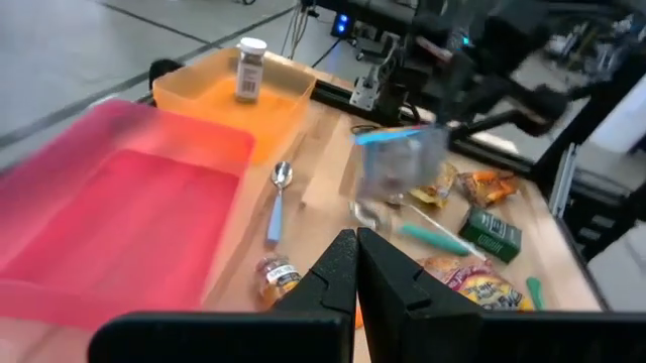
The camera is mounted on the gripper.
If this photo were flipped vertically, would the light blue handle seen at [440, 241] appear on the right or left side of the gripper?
Right.
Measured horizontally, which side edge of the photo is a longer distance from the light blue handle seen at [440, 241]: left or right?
Left.
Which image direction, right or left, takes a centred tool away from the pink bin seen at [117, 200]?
Right.
